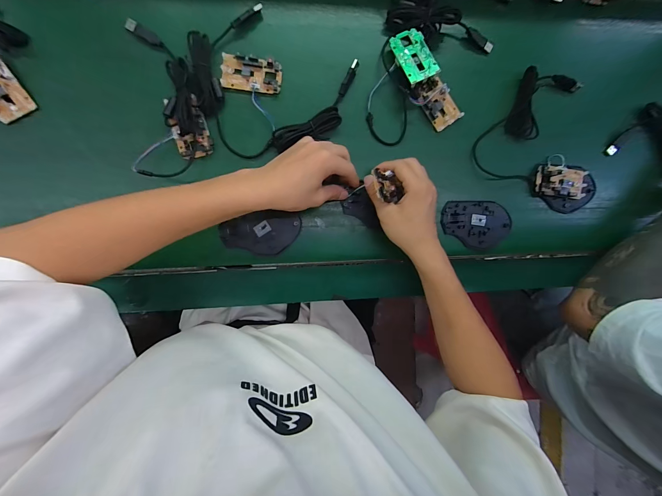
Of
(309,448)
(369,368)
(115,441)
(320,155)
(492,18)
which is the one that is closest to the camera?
(115,441)

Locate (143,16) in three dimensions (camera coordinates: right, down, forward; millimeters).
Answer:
(-250, -308, 381)

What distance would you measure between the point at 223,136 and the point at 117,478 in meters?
0.37

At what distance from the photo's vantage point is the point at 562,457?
4.766ft

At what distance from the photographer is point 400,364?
1.20 meters

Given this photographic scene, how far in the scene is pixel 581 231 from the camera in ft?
1.59

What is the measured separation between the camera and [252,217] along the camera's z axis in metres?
0.40

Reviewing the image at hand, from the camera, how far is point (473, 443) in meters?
0.30

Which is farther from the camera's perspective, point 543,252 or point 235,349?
point 543,252

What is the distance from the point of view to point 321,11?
0.42m

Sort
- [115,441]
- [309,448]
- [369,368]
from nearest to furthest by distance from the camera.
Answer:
[115,441] < [309,448] < [369,368]

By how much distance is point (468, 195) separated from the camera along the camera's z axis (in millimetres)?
445

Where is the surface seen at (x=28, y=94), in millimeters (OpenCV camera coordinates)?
(-392, -200, 371)

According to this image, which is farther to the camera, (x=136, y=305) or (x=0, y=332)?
(x=136, y=305)

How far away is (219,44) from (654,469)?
3.072ft

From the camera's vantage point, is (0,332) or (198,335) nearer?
(0,332)

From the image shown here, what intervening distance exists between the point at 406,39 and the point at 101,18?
0.41 meters

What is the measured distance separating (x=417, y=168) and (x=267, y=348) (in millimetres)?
300

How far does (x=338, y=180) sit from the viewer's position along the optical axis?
0.41 meters

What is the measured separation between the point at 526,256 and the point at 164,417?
0.53 metres

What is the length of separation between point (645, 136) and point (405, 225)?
519 millimetres

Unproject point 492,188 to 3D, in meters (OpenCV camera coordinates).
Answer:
(0.254, -0.094, 0.452)

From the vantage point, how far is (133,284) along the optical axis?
15.32 inches
